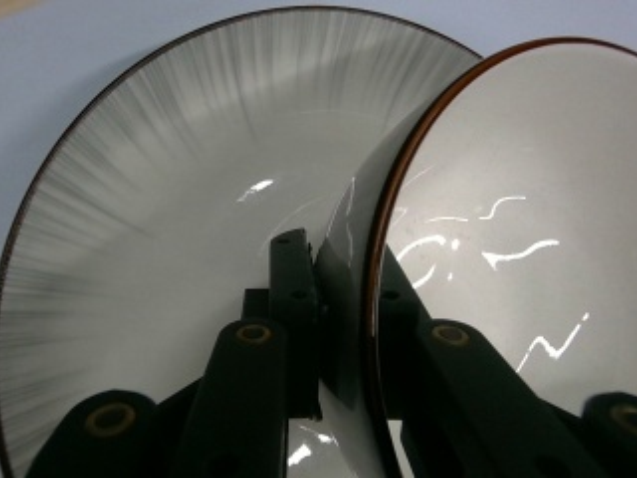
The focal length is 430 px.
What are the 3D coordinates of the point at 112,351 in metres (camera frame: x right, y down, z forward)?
(-0.056, 0.030, 0.112)

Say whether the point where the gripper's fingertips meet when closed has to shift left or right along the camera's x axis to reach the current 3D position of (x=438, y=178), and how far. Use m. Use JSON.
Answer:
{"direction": "right", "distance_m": 0.032}

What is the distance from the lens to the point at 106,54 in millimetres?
131

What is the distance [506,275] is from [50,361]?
0.440 feet

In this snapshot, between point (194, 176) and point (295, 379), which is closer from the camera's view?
point (295, 379)

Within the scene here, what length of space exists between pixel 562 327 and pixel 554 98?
3.14 inches

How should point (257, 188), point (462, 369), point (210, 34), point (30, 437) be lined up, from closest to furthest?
point (462, 369)
point (30, 437)
point (210, 34)
point (257, 188)

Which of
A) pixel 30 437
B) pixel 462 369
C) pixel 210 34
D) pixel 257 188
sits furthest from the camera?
pixel 257 188

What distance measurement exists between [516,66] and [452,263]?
63mm

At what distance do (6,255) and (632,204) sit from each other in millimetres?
162

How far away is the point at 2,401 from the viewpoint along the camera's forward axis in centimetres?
8.6

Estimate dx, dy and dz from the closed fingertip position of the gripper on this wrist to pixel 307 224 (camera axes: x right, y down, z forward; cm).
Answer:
(-0.5, -1.2, 2.4)

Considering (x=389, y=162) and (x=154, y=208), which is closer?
(x=389, y=162)

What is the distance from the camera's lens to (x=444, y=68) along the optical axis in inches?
5.58

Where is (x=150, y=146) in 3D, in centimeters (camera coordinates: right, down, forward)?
(-4.6, -2.5, 11.4)

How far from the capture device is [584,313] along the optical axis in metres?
0.145

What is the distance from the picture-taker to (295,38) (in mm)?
124

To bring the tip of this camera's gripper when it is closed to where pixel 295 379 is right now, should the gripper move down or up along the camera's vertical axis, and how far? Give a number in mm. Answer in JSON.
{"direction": "down", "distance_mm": 17}

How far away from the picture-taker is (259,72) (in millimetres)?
125

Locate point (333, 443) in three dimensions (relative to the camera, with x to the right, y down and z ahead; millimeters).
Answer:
(4, 63, 134)

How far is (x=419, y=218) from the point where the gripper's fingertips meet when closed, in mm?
34

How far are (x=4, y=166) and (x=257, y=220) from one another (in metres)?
0.075

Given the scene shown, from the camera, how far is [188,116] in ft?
0.390

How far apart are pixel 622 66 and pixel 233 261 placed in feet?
0.347

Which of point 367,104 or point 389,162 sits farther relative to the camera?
point 367,104

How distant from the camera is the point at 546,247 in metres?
0.142

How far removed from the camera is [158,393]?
118 mm
